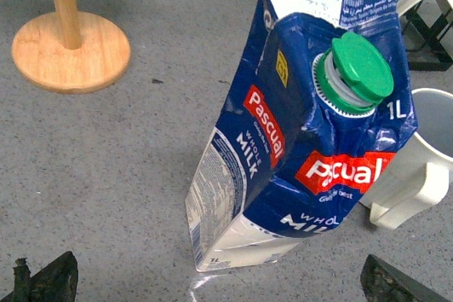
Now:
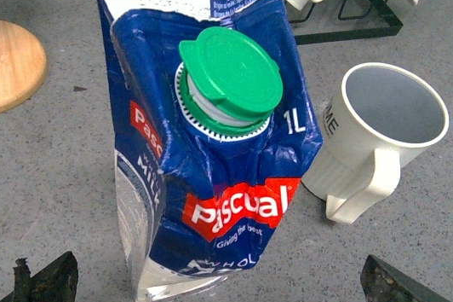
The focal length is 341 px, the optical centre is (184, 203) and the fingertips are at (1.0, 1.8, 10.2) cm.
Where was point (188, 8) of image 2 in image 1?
[326, 17]
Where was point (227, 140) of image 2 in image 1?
[346, 116]
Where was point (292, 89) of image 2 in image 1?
[398, 85]
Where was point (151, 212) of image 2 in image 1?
[241, 182]
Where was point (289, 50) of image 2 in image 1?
[399, 57]
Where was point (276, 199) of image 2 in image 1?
[371, 168]
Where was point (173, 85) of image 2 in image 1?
[311, 71]
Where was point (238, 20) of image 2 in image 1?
[359, 31]
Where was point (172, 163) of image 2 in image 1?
[313, 123]
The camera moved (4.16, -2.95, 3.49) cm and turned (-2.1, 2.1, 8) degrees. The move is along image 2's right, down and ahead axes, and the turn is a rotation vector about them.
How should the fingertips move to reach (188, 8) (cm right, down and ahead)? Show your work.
Same point in image 1: (326, 17)
Lens distortion: small
Without the rotation = (326, 17) rotated by (2.1, -2.1, -8) degrees = (286, -14)
Parallax in x = 286 - 188 = 98 px
Pixels from centre = 286 - 184 = 102 px
Depth = (focal length * move right - pixels from centre * move ahead) / parallax = (341 * 4.16 - 102 * 3.49) / 98 = (1418.56 - 355.98) / 98 = 1062.58 / 98 = 10.8 cm
Right of the camera = (x - centre x) * depth / focal length = (188 - 184) * 10.8 / 341 = 0.1 cm
Down from the camera = (y - centre y) * depth / focal length = (8 - 203) * 10.8 / 341 = -6.2 cm
From the fingertips = (right, down, depth) - fingertips = (0.1, -6.2, 10.8) - (1.0, 1.8, 10.2) = (-0.9, -8.0, 0.6) cm
Would the fingertips close on that exact spot? no
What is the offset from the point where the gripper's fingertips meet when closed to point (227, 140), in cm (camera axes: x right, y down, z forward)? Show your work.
Same point in image 1: (346, 116)
Lens distortion: small
Without the rotation = (346, 116) rotated by (2.1, -2.1, -8) degrees = (318, 83)
Parallax in x = 318 - 227 = 91 px
Pixels from centre = 318 - 184 = 134 px
Depth = (focal length * move right - pixels from centre * move ahead) / parallax = (341 * 4.16 - 134 * 3.49) / 91 = (1418.56 - 467.66) / 91 = 950.9 / 91 = 10.4 cm
Right of the camera = (x - centre x) * depth / focal length = (227 - 184) * 10.4 / 341 = 1.3 cm
Down from the camera = (y - centre y) * depth / focal length = (140 - 203) * 10.4 / 341 = -1.9 cm
From the fingertips = (right, down, depth) - fingertips = (1.3, -1.9, 10.4) - (1.0, 1.8, 10.2) = (0.3, -3.7, 0.2) cm
Would the fingertips close on that exact spot? no
